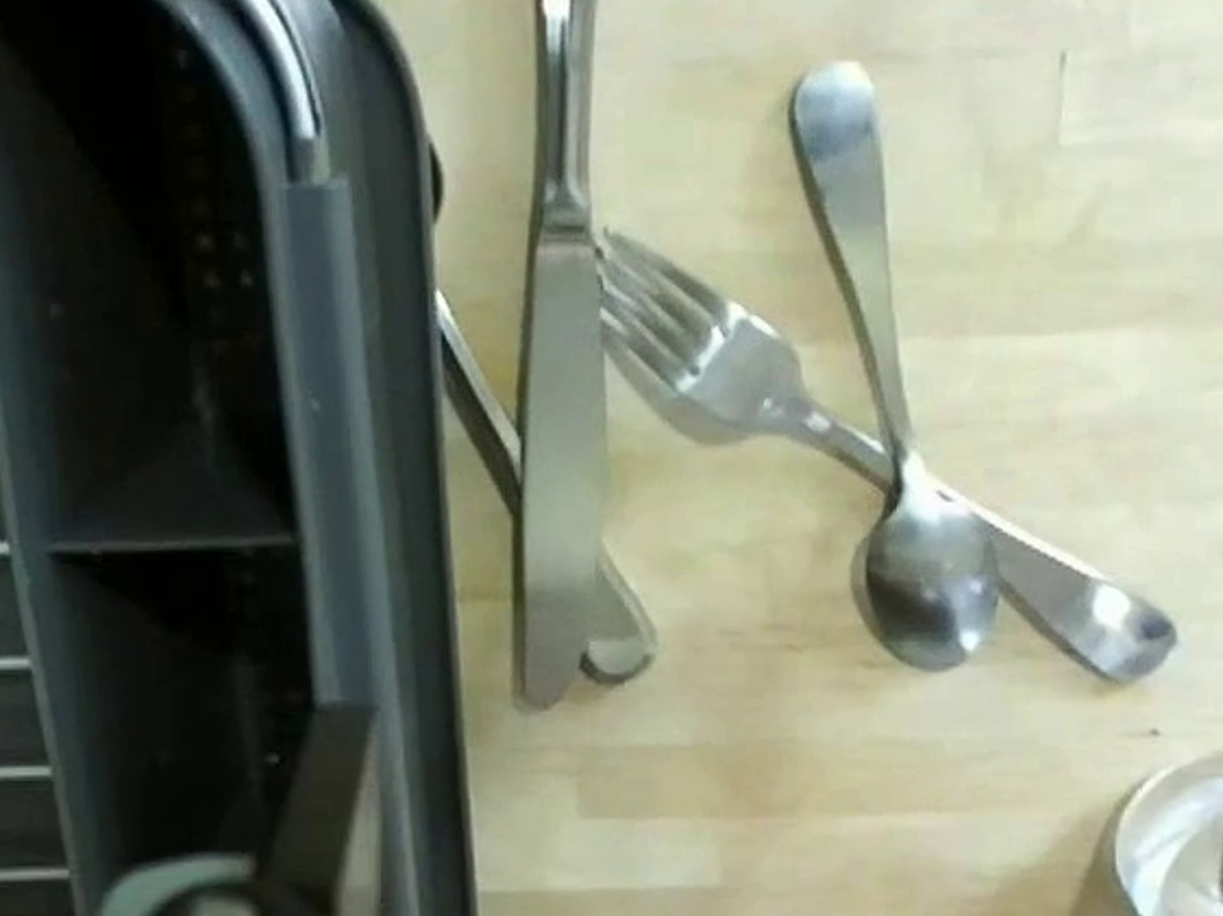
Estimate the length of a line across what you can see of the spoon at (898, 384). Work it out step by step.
Real size ≈ 16.4 cm
Edge pixels: (854, 63), (937, 669)
Size in pixels = √((937 - 854)² + (669 - 63)²) = 612 px
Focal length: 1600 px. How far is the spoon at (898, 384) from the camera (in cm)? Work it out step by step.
Distance from the camera = focal length × real size / size in pixels = 1600 × 16.4 / 612 = 42.9 cm
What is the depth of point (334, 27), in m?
0.32
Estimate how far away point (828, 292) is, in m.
0.41
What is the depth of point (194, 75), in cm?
32.4
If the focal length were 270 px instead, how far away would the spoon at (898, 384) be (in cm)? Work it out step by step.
Distance from the camera = focal length × real size / size in pixels = 270 × 16.4 / 612 = 7.2 cm
